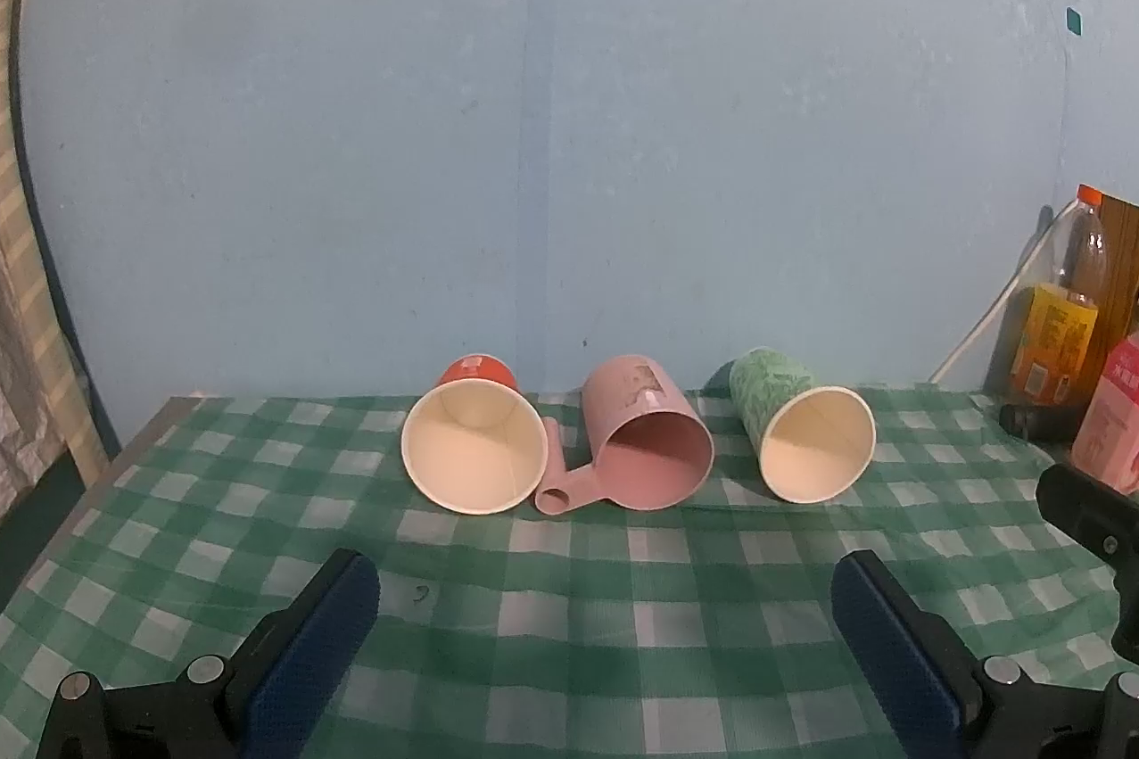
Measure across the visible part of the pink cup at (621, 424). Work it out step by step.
Real span ≈ 10.4 cm
Edges: (618, 356), (626, 507)
Apparent span = √((626 - 618)² + (507 - 356)²) = 151 px
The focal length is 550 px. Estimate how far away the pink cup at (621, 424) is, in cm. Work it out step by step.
Distance = focal length · real span / apparent span = 550 · 10.4 / 151 = 37.9 cm
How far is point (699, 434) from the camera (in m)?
0.34
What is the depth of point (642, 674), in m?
0.24
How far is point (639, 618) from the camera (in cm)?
26.9
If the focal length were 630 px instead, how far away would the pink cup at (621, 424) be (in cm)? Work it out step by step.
Distance = focal length · real span / apparent span = 630 · 10.4 / 151 = 43.4 cm
